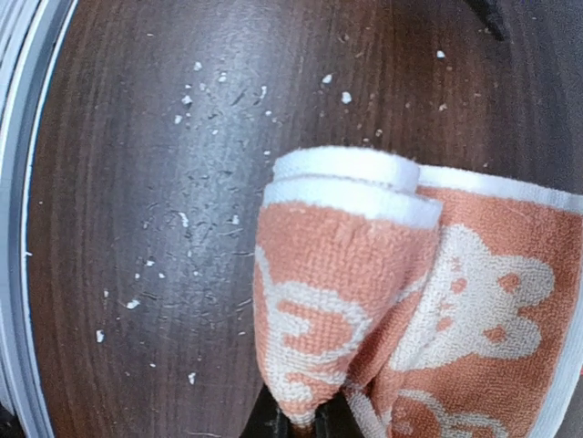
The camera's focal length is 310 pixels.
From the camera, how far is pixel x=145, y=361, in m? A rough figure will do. 0.12
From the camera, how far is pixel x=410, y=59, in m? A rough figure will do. 0.10
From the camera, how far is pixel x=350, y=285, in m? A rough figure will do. 0.06
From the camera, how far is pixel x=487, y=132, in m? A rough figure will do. 0.10
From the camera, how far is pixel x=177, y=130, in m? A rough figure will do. 0.11
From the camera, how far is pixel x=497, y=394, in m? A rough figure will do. 0.08
